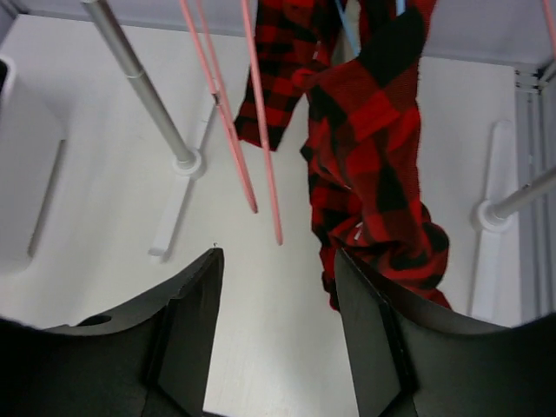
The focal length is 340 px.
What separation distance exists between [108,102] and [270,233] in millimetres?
443

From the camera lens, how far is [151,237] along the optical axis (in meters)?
0.590

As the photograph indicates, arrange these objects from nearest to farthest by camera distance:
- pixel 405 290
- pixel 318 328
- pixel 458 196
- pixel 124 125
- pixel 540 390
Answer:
pixel 540 390 < pixel 405 290 < pixel 318 328 < pixel 458 196 < pixel 124 125

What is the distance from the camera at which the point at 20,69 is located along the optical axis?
73.7 centimetres

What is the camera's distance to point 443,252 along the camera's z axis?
0.257m

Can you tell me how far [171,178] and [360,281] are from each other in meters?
0.573

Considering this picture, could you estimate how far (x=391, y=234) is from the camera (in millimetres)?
246

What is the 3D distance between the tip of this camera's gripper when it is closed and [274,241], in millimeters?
427

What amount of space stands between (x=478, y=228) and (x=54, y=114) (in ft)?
2.719

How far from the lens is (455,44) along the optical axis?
0.674 meters

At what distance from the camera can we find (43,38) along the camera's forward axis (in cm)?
76.6

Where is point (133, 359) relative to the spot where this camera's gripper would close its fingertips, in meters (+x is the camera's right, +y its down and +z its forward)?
(-0.025, 0.008, -0.087)

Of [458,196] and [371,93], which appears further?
[458,196]

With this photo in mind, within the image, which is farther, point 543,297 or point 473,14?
point 473,14

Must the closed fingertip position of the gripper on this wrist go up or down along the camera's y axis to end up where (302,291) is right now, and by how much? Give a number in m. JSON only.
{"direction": "down", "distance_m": 0.107}

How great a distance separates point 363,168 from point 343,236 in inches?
8.59

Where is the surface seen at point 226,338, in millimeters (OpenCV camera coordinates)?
(-86, 196, 528)

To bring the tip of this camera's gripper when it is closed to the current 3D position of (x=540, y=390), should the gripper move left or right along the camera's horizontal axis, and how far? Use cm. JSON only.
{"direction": "right", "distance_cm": 3.1}

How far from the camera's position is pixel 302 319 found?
0.531 metres

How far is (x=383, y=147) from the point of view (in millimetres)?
224

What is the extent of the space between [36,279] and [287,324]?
17.19 inches

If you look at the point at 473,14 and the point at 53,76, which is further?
the point at 53,76

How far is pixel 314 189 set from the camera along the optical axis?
55.7cm

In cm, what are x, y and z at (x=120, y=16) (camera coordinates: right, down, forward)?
(-37.1, -44.9, 77.3)

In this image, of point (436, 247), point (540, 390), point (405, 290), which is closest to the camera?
point (540, 390)

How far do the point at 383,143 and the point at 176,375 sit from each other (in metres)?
0.186

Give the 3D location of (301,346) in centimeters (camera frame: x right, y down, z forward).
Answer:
(3.0, 20.4, 51.8)
